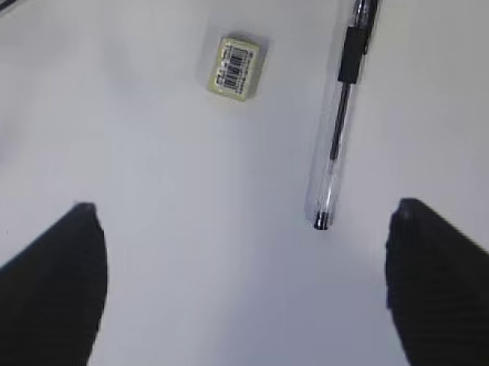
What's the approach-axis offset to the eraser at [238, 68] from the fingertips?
about 17.7 cm
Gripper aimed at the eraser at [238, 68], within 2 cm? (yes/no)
no
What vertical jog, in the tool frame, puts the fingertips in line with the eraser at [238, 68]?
down 3.2 cm
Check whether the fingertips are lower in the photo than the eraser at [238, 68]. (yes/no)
yes
